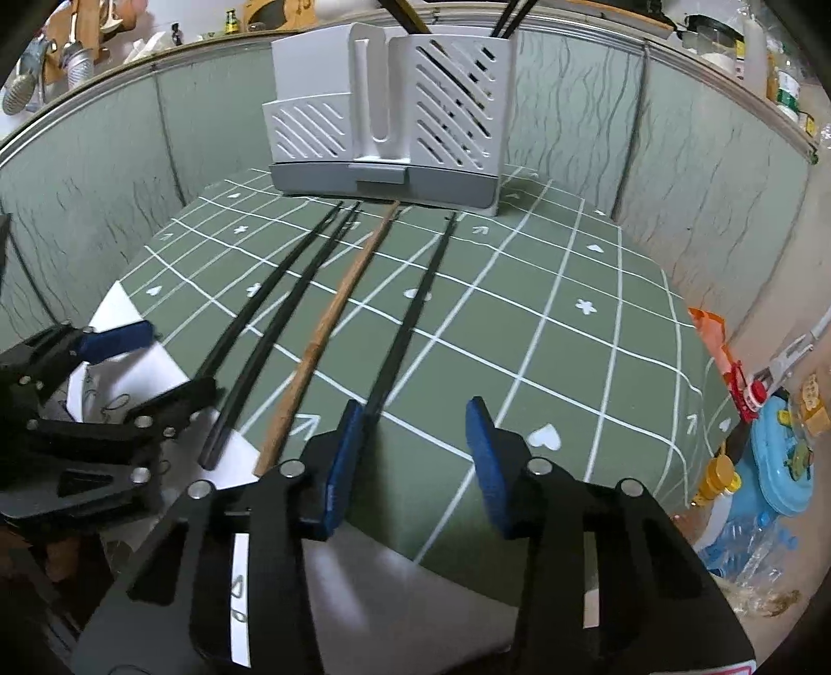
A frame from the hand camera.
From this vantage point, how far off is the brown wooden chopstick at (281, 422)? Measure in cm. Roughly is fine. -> The brown wooden chopstick at (281, 422) sits about 13 centimetres away.
